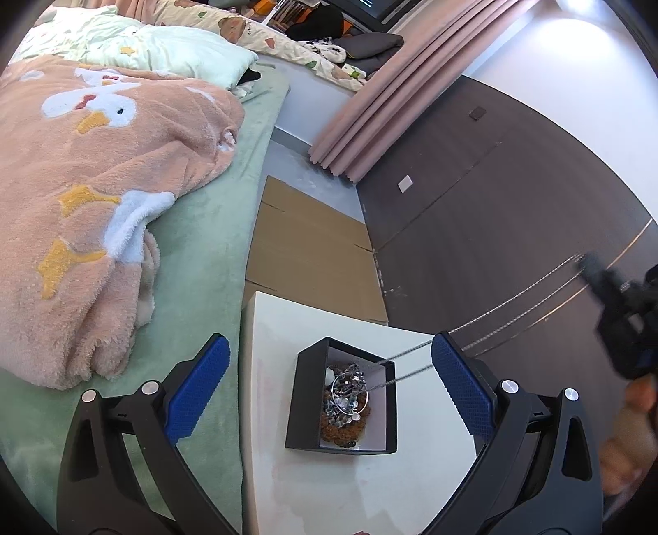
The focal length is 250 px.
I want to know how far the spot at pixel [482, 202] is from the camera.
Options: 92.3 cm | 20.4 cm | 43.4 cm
92.3 cm
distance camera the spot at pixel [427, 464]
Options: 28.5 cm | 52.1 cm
28.5 cm
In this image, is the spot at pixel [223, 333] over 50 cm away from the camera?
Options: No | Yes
No
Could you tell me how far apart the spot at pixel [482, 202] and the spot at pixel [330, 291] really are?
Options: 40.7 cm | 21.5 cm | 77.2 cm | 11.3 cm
77.2 cm
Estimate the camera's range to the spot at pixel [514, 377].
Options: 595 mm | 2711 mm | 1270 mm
595 mm
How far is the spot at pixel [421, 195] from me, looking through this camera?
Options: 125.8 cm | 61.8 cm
125.8 cm
